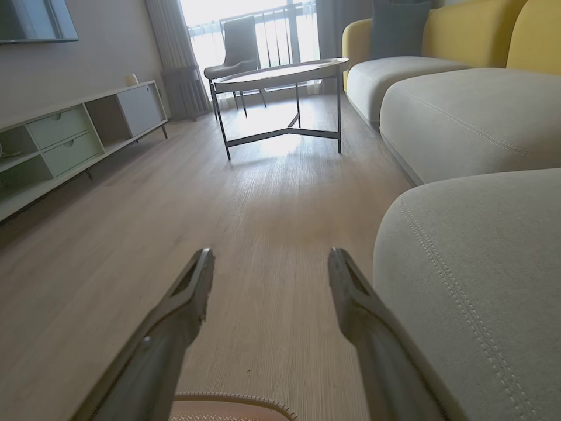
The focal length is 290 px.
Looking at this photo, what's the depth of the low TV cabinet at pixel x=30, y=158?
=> Somewhere near 136.8 centimetres.
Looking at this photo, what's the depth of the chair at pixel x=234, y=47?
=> Somewhere near 316.3 centimetres.
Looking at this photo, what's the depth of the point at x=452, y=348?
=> Somewhere near 28.1 centimetres.
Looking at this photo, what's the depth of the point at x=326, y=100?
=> Somewhere near 289.7 centimetres.
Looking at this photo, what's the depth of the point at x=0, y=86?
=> Somewhere near 157.0 centimetres.
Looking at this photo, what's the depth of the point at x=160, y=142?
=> Somewhere near 256.5 centimetres.
